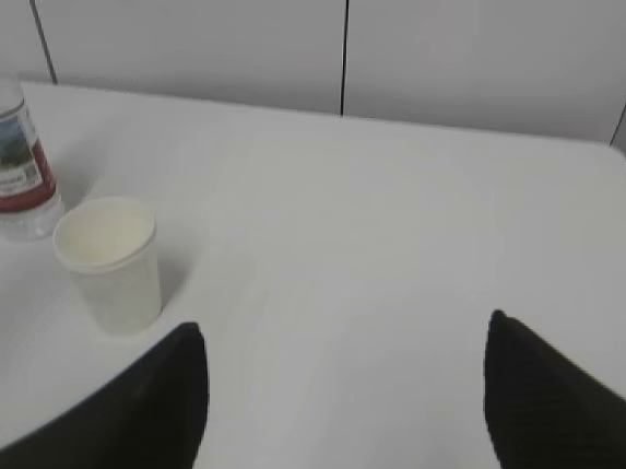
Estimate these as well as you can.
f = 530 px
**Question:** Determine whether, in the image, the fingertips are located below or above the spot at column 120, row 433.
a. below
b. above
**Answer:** b. above

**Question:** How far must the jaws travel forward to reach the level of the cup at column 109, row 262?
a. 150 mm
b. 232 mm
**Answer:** b. 232 mm

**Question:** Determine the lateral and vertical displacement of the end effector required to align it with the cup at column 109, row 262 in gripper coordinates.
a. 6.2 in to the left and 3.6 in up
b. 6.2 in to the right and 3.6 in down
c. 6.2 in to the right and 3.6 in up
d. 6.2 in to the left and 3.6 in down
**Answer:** d. 6.2 in to the left and 3.6 in down

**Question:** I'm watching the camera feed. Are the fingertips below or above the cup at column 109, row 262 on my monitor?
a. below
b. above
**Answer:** a. below

